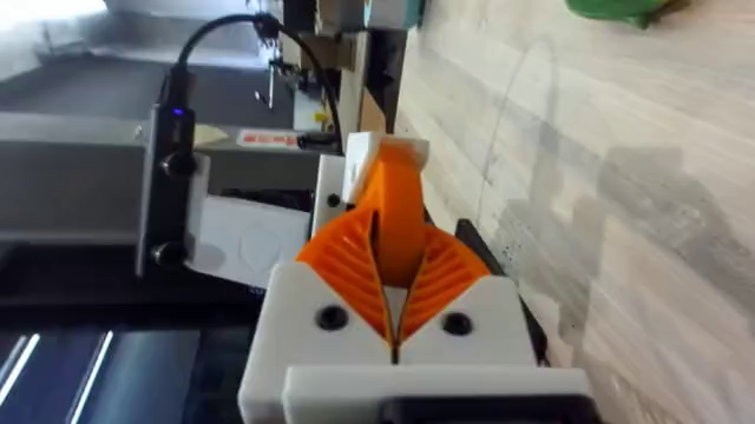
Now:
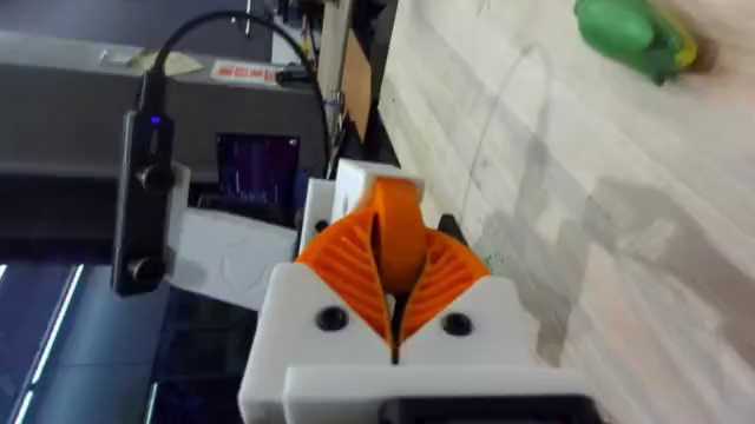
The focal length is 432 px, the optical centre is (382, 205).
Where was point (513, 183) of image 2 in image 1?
[525, 169]
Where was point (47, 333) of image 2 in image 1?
[73, 410]
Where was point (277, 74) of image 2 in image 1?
[299, 139]
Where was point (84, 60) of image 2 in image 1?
[120, 136]
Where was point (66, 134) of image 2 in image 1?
[101, 205]
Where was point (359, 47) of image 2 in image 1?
[374, 101]
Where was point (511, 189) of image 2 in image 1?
[523, 175]
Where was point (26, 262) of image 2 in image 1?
[57, 328]
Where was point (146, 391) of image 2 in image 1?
out of view
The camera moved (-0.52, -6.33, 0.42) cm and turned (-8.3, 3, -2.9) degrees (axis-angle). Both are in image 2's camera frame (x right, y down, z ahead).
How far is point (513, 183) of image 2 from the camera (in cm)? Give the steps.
In image 1: (525, 169)
Lens distortion: small
Without the rotation = (525, 169) rotated by (8.3, -3, 2.9) degrees = (506, 113)
Shift in y = 113 − 183 = -70 px
Pixels from centre = 113 − 205 = -92 px
Depth = (focal length × move down − pixels from centre × move ahead) ÷ shift = (432 × (-6.33) − (-92) × 0.42) ÷ (-70) = (-2734.56 − (-38.64)) ÷ (-70) = -2695.92 ÷ (-70) = 38.5 cm
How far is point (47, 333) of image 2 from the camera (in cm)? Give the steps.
In image 1: (73, 410)
Lens distortion: small
Without the rotation = (73, 410) rotated by (8.3, -3, 2.9) degrees = (47, 328)
Shift in y = 328 − 333 = -5 px, too small to triangulate
Estimated depth ≈ 480.3 cm
